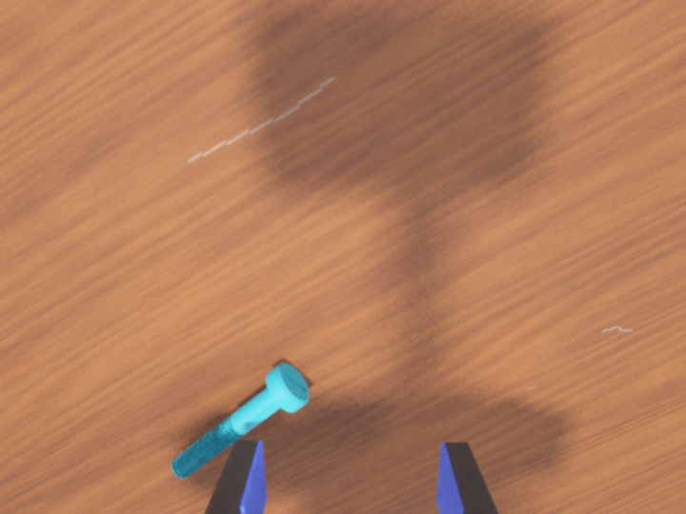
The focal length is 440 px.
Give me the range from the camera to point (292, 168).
0.120 meters
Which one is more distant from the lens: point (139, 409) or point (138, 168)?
point (139, 409)
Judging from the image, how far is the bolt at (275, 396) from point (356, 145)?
0.078 meters
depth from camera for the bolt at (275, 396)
0.134 meters
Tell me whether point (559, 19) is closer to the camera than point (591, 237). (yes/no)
yes
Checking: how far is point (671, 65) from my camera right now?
0.118 meters
